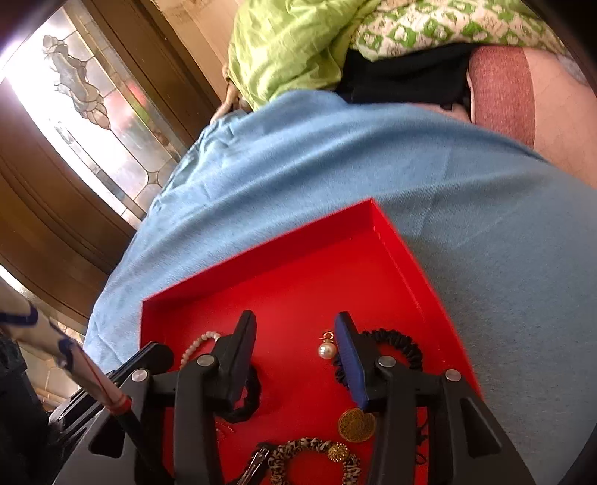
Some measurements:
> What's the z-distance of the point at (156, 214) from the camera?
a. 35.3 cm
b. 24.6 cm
a
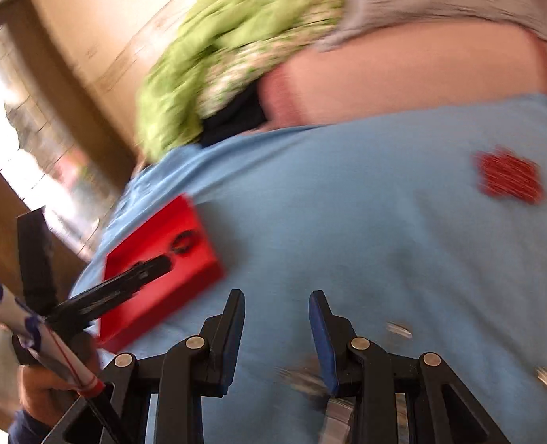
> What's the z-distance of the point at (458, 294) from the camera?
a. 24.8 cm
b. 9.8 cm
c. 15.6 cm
c
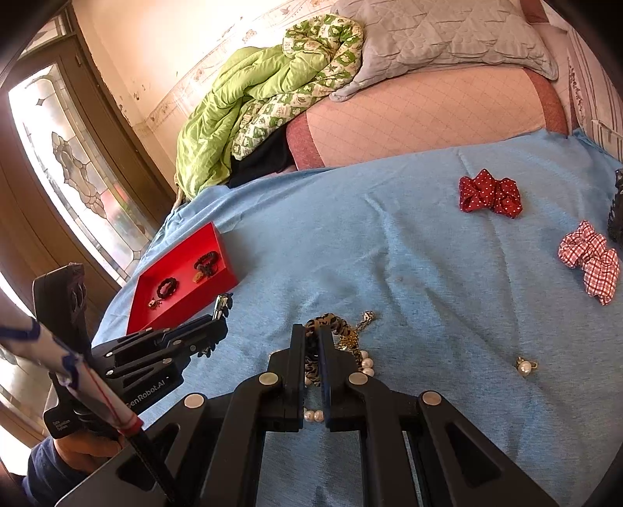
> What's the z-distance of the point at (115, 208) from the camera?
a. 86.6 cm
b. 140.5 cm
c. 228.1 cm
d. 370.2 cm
a
